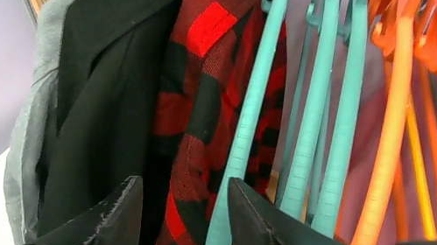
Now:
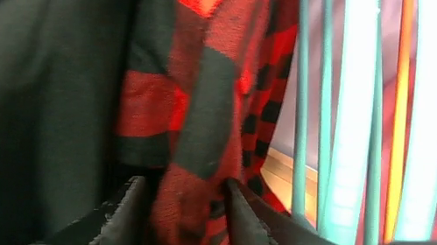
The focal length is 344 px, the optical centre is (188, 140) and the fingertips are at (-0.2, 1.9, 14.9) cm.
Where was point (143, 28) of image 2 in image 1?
[168, 66]
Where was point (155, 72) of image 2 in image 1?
[175, 92]
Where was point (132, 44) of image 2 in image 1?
[161, 76]
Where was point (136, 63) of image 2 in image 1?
[164, 87]
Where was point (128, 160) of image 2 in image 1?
[159, 151]
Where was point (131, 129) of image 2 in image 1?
[161, 130]
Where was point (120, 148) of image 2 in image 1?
[155, 143]
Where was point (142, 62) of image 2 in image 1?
[167, 86]
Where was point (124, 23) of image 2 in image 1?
[158, 64]
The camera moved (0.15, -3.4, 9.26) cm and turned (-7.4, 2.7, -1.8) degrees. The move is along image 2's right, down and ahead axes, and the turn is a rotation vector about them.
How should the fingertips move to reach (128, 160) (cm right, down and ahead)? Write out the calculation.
Same point in image 1: (159, 151)
Lens distortion: small
Without the rotation = (159, 151) rotated by (7.4, -2.7, 1.8) degrees = (143, 105)
Parallax in y = 105 − 160 = -55 px
Pixels from centre = 105 − 140 = -35 px
Depth = (focal length × move down − pixels from centre × move ahead) / parallax = (344 × (-3.4) − (-35) × 9.26) / (-55) = (-1169.6 − (-324.1)) / (-55) = -845.5 / (-55) = 15.4 cm
Right of the camera = (x − centre x) × depth / focal length = (128 − 188) × 15.4 / 344 = -2.7 cm
Down from the camera = (y − centre y) × depth / focal length = (160 − 140) × 15.4 / 344 = 0.9 cm
From the fingertips = (right, down, depth) − fingertips = (-2.7, 0.9, 15.4) − (-0.2, 1.9, 14.9) = (-2.5, -1.0, 0.5) cm
If I closed now, would that point be between the fingertips? maybe
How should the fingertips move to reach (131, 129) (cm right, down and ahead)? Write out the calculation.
Same point in image 1: (161, 130)
Lens distortion: small
Without the rotation = (161, 130) rotated by (7.4, -2.7, 1.8) degrees = (145, 84)
Parallax in y = 84 − 129 = -45 px
Pixels from centre = 84 − 140 = -56 px
Depth = (focal length × move down − pixels from centre × move ahead) / parallax = (344 × (-3.4) − (-56) × 9.26) / (-45) = (-1169.6 − (-518.56)) / (-45) = -651.04 / (-45) = 14.5 cm
Right of the camera = (x − centre x) × depth / focal length = (131 − 188) × 14.5 / 344 = -2.4 cm
Down from the camera = (y − centre y) × depth / focal length = (129 − 140) × 14.5 / 344 = -0.5 cm
From the fingertips = (right, down, depth) − fingertips = (-2.4, -0.5, 14.5) − (-0.2, 1.9, 14.9) = (-2.2, -2.4, -0.4) cm
If I closed now, would that point be between the fingertips? no
